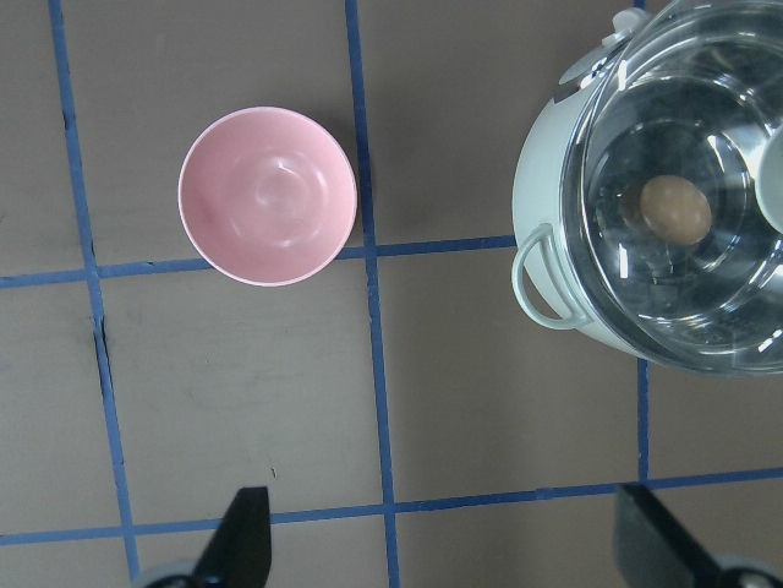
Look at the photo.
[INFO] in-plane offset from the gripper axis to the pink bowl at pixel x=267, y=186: Left: 0.12 m / up: 0.11 m
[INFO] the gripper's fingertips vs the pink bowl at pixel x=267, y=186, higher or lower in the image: Lower
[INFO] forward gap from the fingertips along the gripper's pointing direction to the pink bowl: 0.32 m
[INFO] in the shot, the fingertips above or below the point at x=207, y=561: Above
